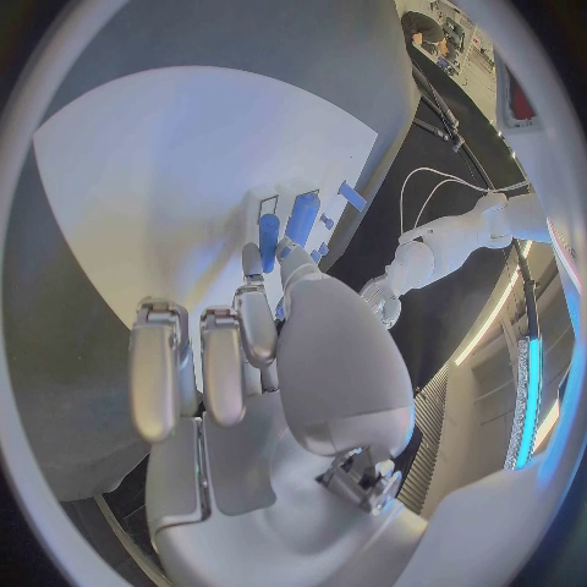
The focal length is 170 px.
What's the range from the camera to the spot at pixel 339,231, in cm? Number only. 45.3
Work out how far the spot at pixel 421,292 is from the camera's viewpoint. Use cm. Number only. 73.6
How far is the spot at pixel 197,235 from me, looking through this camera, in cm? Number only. 9.9
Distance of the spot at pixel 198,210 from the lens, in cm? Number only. 8.9
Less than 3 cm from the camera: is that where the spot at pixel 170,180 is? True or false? false
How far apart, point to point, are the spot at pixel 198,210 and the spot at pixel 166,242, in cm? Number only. 2.5
